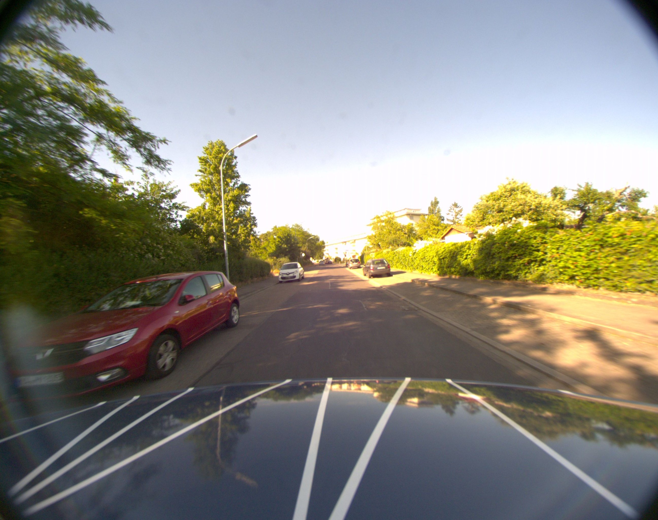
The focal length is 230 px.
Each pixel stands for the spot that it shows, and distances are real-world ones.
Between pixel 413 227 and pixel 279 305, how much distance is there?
77.4m

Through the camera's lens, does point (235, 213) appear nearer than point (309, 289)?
No

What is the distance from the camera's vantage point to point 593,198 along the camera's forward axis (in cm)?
1152

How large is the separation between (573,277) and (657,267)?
1659mm

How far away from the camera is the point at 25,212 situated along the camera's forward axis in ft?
21.6

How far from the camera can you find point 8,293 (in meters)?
4.54

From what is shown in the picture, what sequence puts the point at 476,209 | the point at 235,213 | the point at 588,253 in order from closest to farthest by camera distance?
the point at 588,253 → the point at 476,209 → the point at 235,213

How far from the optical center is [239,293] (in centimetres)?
1313

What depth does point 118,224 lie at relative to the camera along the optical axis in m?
5.81

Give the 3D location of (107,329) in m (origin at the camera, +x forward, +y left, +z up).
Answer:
(3.17, 3.06, -0.92)

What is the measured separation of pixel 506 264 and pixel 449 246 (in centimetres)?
406

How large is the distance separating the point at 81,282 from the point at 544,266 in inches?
517

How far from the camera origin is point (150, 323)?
3353 millimetres

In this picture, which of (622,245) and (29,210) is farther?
(29,210)

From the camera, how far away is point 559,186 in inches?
476

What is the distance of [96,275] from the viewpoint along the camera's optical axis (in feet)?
20.7

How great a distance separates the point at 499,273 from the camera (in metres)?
9.04

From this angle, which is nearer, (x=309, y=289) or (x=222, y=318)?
(x=222, y=318)

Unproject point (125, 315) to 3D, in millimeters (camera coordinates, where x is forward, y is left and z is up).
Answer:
(3829, 3390, -874)

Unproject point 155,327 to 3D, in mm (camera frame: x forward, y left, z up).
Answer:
(3375, 2555, -948)

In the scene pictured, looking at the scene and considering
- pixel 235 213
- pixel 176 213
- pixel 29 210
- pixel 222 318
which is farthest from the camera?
pixel 235 213

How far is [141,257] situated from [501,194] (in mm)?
16257

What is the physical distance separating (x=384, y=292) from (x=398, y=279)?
4.55 meters
